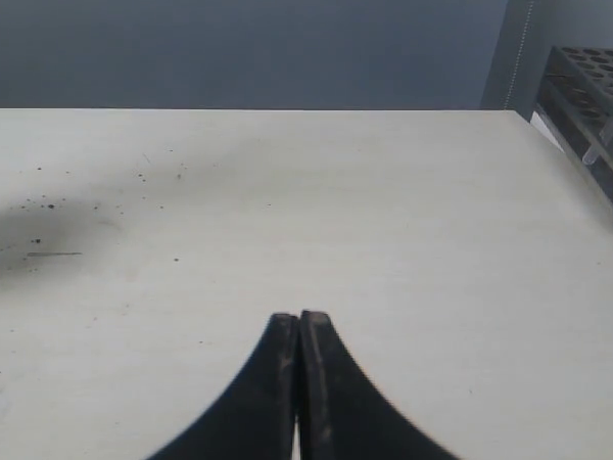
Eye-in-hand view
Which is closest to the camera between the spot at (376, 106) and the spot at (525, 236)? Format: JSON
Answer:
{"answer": "spot at (525, 236)"}
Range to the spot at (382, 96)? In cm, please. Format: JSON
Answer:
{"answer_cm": 99.0}
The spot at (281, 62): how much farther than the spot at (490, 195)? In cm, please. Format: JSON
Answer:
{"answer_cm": 41.8}
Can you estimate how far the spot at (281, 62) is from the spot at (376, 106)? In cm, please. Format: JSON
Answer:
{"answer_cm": 21.0}
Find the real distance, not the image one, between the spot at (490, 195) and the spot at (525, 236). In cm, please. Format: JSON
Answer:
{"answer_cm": 6.9}
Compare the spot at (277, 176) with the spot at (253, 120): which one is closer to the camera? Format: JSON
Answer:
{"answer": "spot at (277, 176)"}
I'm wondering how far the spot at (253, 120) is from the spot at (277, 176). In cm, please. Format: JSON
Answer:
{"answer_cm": 14.8}
